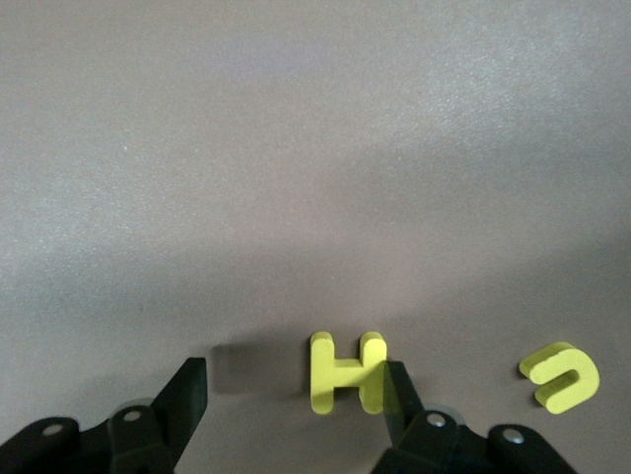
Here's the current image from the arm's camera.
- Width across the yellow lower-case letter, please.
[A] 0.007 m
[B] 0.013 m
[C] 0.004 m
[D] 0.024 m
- D
